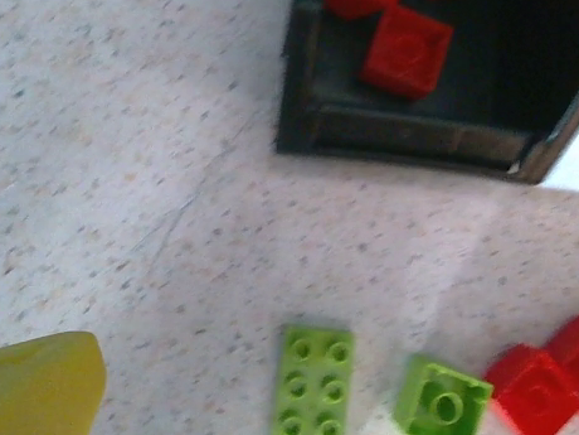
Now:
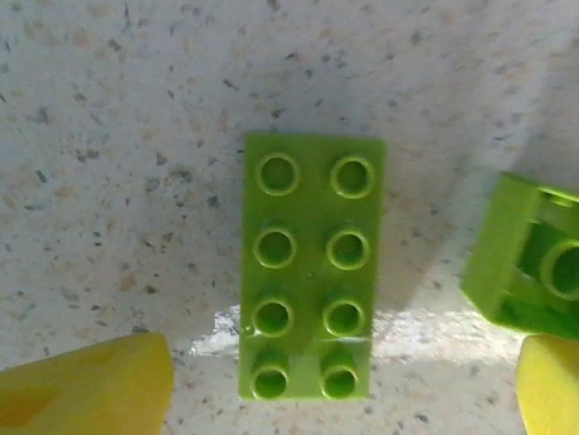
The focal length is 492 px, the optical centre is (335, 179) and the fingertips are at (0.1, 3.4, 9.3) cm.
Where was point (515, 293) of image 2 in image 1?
[419, 420]
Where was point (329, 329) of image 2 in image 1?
out of view
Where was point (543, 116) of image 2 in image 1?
[437, 323]
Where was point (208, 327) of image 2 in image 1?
out of view
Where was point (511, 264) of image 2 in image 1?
[415, 402]
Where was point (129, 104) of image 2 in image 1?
[225, 306]
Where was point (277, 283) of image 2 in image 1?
[295, 409]
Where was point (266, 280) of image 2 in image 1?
[289, 407]
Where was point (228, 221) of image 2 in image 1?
[268, 372]
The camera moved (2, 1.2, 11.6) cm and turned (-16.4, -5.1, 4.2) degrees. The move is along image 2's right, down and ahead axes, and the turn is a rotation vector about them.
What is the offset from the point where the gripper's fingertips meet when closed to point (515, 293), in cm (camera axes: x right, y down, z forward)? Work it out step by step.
In image 1: (419, 420)
Lens distortion: small
Without the rotation = (419, 420) rotated by (16.4, 5.1, -4.2) degrees = (467, 258)
Disparity in x = 467 - 515 = -48 px
Pixels from centre = 467 - 335 = 132 px
Depth = (focal length * move right - pixels from centre * move ahead) / disparity = (492 * 2 - 132 * 11.6) / (-48) = (984 - 1531.2) / (-48) = -547.2 / (-48) = 11.4 cm
Right of the camera = (x - centre x) * depth / focal length = (515 - 335) * 11.4 / 492 = 4.2 cm
Down from the camera = (y - centre y) * depth / focal length = (293 - 179) * 11.4 / 492 = 2.6 cm
From the fingertips = (right, down, depth) - fingertips = (4.2, 2.6, 11.4) - (0.1, 3.4, 9.3) = (4.1, -0.8, 2.1) cm
Is that point where the fingertips would close? no
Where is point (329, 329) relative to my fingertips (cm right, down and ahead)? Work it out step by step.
In image 1: out of view, so can't triangulate
Estimated depth ≈ 10.9 cm
Right of the camera = (x - centre x) * depth / focal length = (329 - 335) * 10.9 / 492 = -0.1 cm
Down from the camera = (y - centre y) * depth / focal length = (329 - 179) * 10.9 / 492 = 3.3 cm
From the fingertips = (right, down, depth) - fingertips = (-0.1, 3.3, 10.9) - (0.1, 3.4, 9.3) = (-0.2, -0.1, 1.6) cm
Is that point where the fingertips would close? maybe
